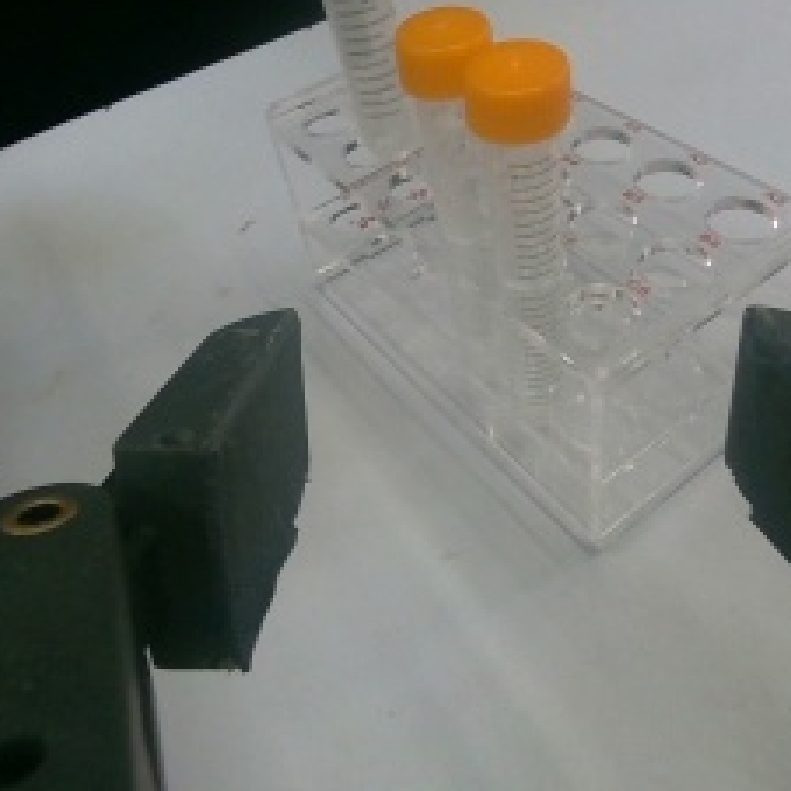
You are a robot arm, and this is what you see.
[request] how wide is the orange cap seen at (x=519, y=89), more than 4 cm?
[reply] No.
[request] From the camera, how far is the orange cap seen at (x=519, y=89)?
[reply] 14.0 cm.
